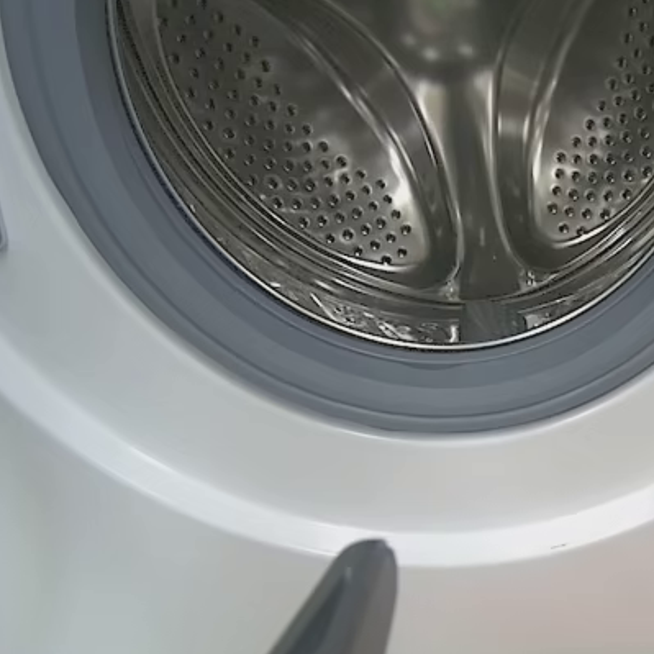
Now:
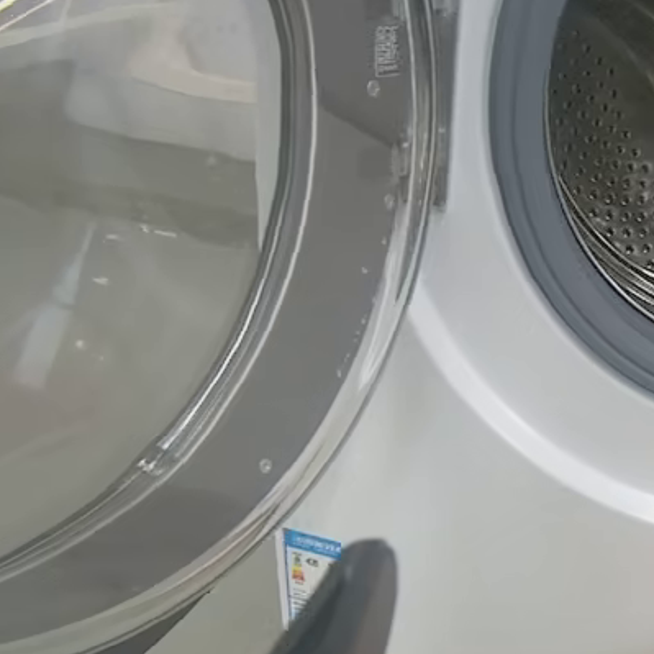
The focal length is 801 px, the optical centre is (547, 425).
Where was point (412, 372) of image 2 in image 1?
[29, 452]
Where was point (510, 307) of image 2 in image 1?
[135, 353]
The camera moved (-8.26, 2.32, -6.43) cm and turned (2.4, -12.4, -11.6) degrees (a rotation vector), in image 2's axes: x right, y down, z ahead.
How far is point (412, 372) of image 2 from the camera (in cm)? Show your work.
Match in image 1: (29, 452)
Lens distortion: too large to triangulate
Depth ≈ 50.6 cm
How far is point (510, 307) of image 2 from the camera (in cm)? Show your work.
Match in image 1: (135, 353)
Lens distortion: small
Without the rotation = (135, 353) rotated by (-2.4, 12.4, 11.6) degrees = (352, 333)
Disparity in x = 352 - 510 = -158 px
Pixels from centre = 352 - 547 = -195 px
Depth = (focal length × move right - pixels from centre × move ahead) / disparity = (801 × (-8.26) - (-195) × (-6.43)) / (-158) = (-6616.26 - 1253.85) / (-158) = -7870.11 / (-158) = 49.8 cm
